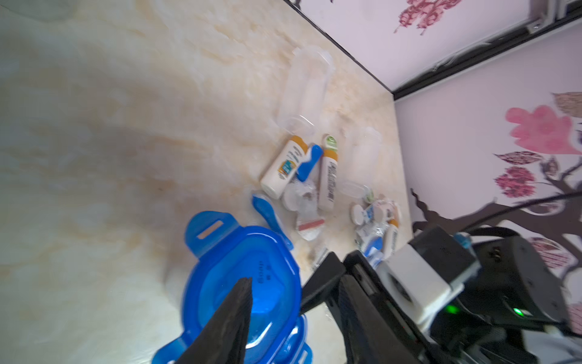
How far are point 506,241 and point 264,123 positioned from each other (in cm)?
32.6

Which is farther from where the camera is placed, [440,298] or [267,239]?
[267,239]

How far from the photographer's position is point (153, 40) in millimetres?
260

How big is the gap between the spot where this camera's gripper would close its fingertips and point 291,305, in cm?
7.7

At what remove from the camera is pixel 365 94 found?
2.152 feet

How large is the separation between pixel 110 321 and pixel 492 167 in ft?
3.04

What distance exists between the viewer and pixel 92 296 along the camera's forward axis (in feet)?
0.62

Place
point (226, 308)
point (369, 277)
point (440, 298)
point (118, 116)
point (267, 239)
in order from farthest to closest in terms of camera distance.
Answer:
1. point (118, 116)
2. point (369, 277)
3. point (267, 239)
4. point (440, 298)
5. point (226, 308)

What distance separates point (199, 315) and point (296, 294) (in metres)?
0.07

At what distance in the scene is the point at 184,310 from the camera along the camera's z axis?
4.60 inches

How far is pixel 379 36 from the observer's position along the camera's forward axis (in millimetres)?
627

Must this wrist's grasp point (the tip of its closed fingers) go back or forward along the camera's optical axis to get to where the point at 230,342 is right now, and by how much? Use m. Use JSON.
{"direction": "back", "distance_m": 0.028}

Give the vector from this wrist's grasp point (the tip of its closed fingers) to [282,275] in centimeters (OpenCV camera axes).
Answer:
(-0.8, 2.3, 6.4)

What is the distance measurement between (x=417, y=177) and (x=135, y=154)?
87.4 centimetres

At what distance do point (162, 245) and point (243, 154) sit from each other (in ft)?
0.51

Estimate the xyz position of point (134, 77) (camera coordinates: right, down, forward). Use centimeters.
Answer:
(-18.7, -10.8, 24.0)

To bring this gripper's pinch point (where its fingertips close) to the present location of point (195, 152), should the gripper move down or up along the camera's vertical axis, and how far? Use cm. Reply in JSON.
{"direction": "up", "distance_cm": 7.8}

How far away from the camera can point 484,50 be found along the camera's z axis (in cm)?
66.9

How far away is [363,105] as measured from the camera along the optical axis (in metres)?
0.63

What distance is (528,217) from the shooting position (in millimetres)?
571

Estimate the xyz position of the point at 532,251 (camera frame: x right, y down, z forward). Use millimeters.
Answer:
(204, 61, 173)

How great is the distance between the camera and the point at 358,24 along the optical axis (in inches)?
22.99

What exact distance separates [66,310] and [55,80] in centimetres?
19.9

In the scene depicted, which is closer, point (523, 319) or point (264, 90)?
point (523, 319)

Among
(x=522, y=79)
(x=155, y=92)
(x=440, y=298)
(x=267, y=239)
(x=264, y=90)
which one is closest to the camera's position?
(x=440, y=298)

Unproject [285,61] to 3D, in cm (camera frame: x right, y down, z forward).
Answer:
(-1.7, -22.0, 42.3)

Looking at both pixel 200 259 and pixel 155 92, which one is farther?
pixel 155 92
